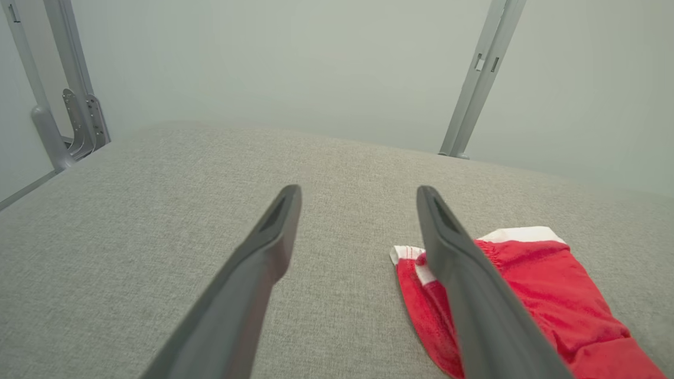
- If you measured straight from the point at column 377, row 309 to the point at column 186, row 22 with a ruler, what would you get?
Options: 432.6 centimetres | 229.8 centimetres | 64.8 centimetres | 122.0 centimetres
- 64.8 centimetres
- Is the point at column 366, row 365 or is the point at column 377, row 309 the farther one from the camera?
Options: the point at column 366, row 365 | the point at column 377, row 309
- the point at column 377, row 309
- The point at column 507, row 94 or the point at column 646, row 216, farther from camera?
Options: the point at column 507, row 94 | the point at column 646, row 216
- the point at column 507, row 94
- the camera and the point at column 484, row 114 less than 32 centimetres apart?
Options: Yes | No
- No
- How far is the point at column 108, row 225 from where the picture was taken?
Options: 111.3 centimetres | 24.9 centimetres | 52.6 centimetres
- 24.9 centimetres
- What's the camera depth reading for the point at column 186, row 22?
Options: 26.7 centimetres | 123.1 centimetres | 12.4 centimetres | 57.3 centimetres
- 57.3 centimetres
